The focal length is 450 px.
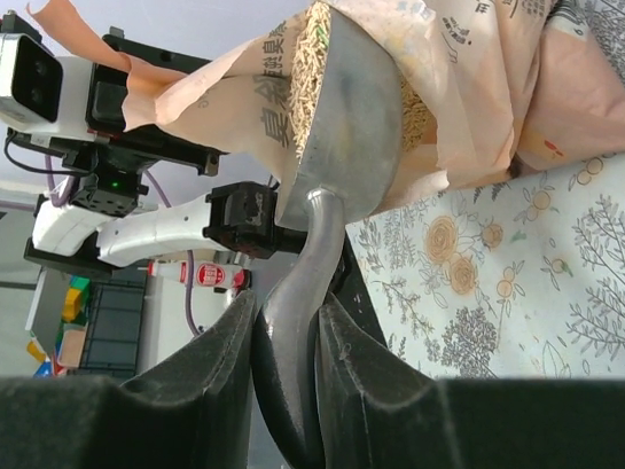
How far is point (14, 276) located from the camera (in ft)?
9.809

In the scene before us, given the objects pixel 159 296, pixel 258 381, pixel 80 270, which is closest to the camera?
pixel 258 381

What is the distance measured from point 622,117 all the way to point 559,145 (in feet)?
0.096

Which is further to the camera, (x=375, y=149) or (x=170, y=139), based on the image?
(x=170, y=139)

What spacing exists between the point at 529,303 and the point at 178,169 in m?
0.731

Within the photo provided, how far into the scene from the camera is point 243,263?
1030mm

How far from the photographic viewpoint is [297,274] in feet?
0.440

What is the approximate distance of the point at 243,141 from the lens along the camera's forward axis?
0.226 metres

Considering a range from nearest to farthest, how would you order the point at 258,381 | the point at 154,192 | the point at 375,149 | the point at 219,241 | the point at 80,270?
the point at 258,381
the point at 375,149
the point at 219,241
the point at 80,270
the point at 154,192

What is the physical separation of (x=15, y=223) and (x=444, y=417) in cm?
396.5

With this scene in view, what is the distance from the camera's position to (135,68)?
0.240m

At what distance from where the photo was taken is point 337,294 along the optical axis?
0.548 m

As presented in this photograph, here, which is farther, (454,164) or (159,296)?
(159,296)

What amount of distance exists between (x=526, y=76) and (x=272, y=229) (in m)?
0.363

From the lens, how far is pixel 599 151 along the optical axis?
9.30 inches

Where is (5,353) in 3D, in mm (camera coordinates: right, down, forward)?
(-1868, 725, 2617)

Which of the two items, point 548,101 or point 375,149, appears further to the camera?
point 548,101

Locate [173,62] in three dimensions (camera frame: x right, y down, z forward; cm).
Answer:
(-8.9, -11.0, 28.5)

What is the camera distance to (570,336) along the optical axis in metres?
0.251

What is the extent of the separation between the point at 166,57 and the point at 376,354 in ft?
0.870

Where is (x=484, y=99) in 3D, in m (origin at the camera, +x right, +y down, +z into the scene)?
(0.079, -0.062, 0.210)

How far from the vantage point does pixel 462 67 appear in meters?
0.212

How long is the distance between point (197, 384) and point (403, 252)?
1.192 ft
